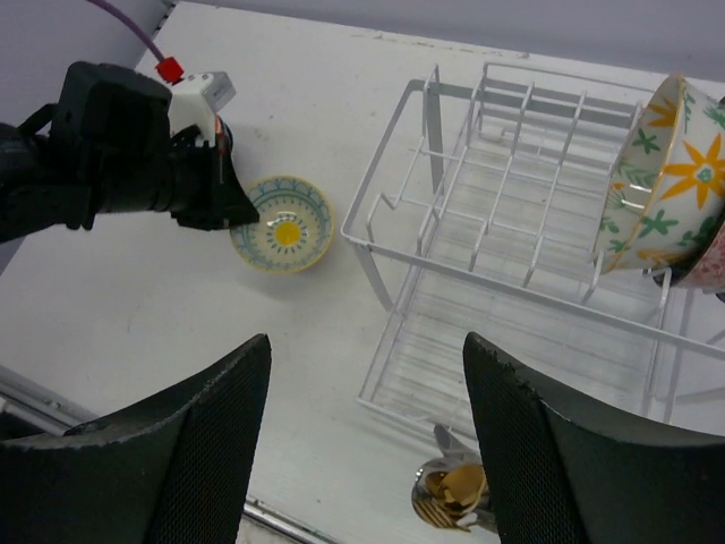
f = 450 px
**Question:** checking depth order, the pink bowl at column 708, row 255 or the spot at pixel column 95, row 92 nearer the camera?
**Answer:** The pink bowl at column 708, row 255.

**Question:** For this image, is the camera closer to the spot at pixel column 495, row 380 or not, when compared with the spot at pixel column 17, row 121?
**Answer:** Yes.

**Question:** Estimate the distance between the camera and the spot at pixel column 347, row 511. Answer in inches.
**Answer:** Around 19.2 inches.

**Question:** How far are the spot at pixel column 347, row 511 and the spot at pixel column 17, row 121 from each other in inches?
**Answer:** Around 29.9 inches.

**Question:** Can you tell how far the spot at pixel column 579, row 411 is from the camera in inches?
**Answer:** Around 3.1 inches.

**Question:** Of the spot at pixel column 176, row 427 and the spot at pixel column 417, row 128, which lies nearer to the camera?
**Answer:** The spot at pixel column 176, row 427.

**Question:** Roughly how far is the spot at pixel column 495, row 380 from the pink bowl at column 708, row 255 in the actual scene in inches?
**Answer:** Around 7.0 inches.

